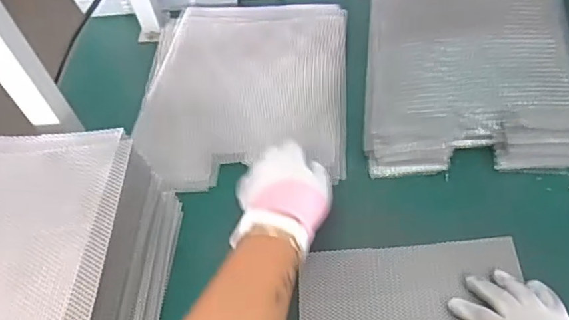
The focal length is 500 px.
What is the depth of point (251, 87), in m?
0.698
